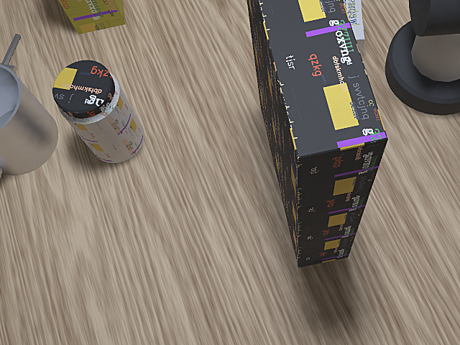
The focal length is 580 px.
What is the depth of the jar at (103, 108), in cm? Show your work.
Actual size ≈ 6.3 cm
Endpoints: (75, 131), (123, 92)
Size in pixels = √((123 − 75)² + (131 − 92)²) = 62 px
Depth = focal length × actual size / size in pixels = 580 × 6.3 / 62 = 58.9 cm
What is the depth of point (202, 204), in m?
0.636
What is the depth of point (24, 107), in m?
0.604
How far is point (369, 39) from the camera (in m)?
0.691
